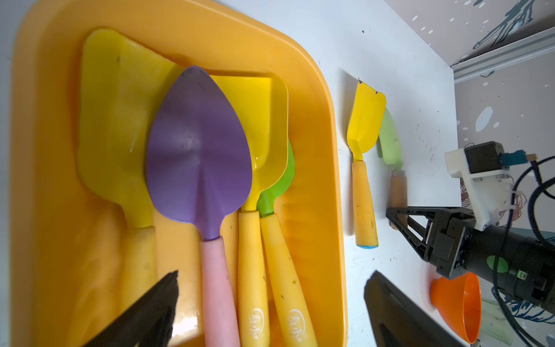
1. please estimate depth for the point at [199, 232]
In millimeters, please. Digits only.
148
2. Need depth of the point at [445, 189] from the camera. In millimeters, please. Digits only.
459
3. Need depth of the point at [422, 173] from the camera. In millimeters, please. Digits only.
395
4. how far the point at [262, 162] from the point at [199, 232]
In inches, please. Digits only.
2.8
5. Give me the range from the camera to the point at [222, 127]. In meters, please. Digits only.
0.137
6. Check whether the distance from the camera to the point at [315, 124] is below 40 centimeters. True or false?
true
